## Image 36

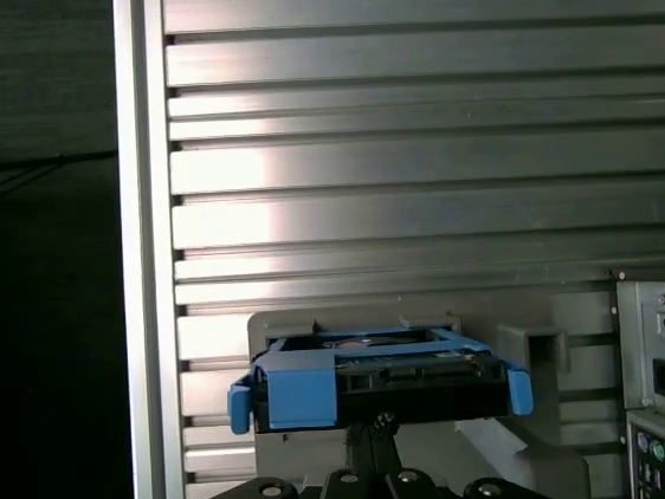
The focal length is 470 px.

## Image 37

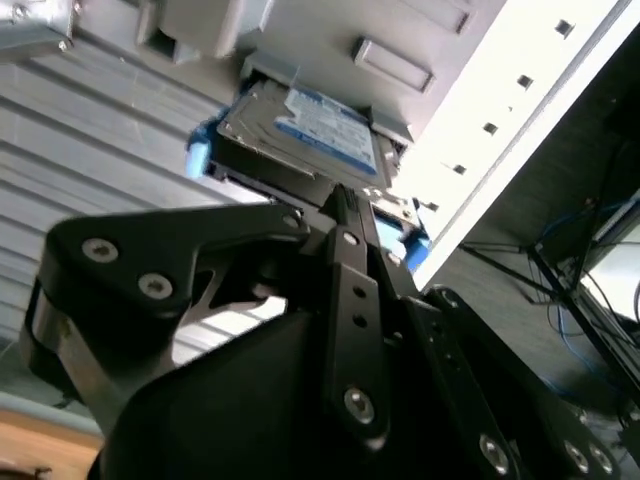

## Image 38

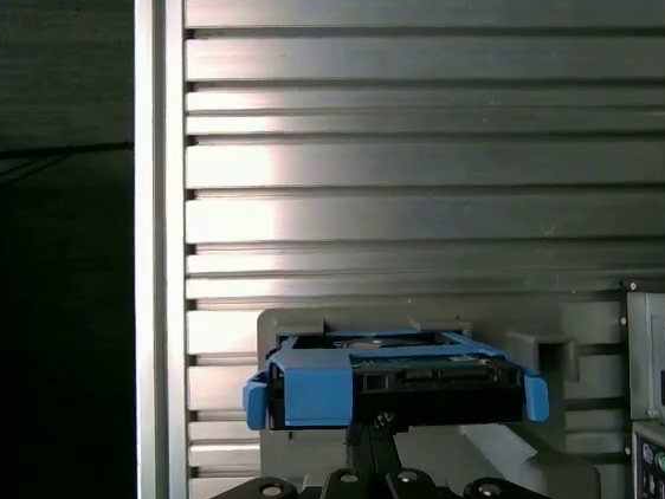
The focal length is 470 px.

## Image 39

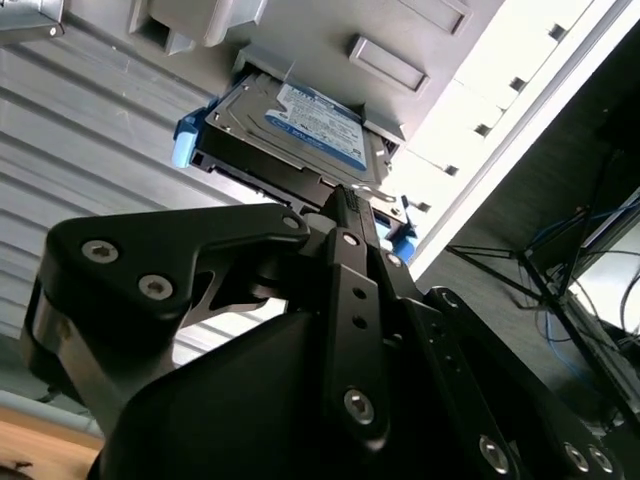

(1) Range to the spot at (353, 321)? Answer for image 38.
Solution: Looks like 328 millimeters.
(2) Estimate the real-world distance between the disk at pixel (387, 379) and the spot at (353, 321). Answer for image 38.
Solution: Straight line: 147 millimeters.
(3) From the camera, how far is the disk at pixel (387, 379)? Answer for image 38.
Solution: It's 180 millimeters away.
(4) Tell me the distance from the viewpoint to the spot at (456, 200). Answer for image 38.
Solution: It's 337 millimeters away.
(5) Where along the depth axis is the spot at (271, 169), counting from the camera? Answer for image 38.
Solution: The depth is 337 millimeters.
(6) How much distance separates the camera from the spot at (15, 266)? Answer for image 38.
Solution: 1069 millimeters.
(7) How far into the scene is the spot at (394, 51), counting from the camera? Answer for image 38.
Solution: It's about 341 millimeters away.
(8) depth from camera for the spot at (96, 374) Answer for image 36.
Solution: Somewhere near 1056 millimeters.
